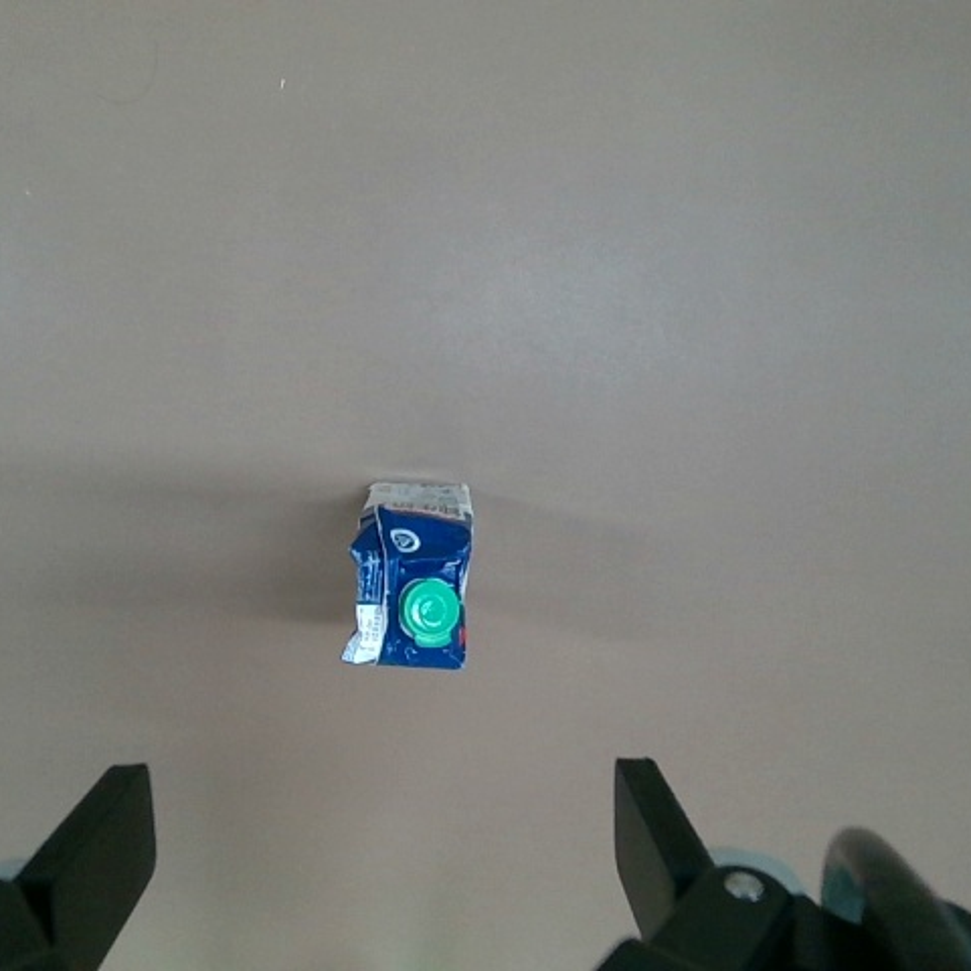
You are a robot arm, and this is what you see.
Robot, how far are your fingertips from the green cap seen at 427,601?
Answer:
25.0 centimetres
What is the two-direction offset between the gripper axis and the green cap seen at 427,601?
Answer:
0.9 centimetres to the right, then 2.9 centimetres down
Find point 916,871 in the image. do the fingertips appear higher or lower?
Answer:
higher
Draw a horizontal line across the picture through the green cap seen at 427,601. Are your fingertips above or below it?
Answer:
below
